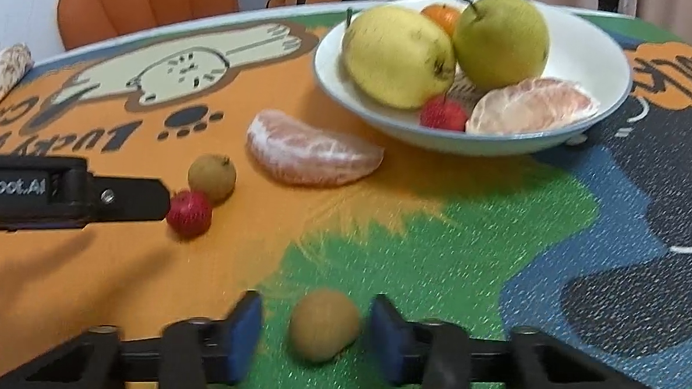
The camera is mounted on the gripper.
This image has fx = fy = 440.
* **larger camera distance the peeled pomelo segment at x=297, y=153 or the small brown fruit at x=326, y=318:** the peeled pomelo segment
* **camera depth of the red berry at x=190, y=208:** 22 cm
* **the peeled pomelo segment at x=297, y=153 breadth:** 3 cm
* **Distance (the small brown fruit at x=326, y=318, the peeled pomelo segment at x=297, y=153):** 10 cm
